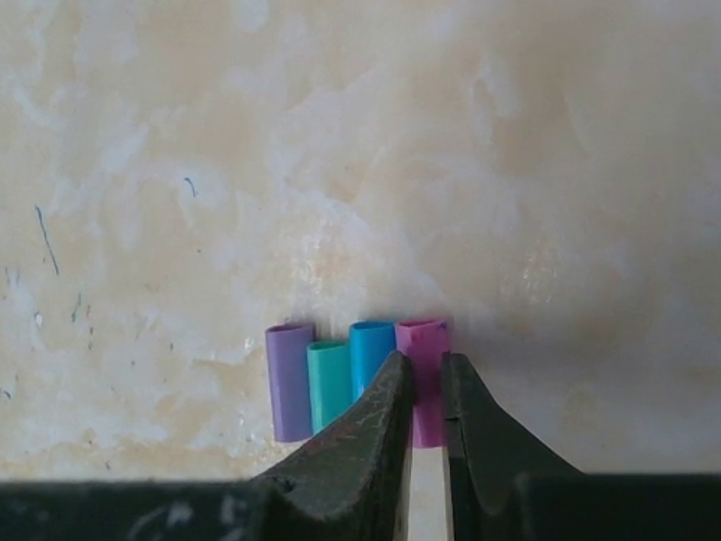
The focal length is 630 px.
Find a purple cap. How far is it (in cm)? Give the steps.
Position in the image: (289, 338)
Endpoints: (290, 323), (290, 440)
Size in pixels = 440 - 323 = 117 px
Physical size ≈ 3.1 cm
Depth = focal length · physical size / size in pixels = 630 · 3.1 / 117 = 16.7 cm
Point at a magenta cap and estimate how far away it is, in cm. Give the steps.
Position in the image: (424, 338)
Endpoints: (422, 320), (422, 447)
Size in pixels = 447 - 320 = 127 px
Physical size ≈ 3.1 cm
Depth = focal length · physical size / size in pixels = 630 · 3.1 / 127 = 15.4 cm
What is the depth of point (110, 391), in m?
0.20
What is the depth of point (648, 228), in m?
0.14
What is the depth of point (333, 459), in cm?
8.4
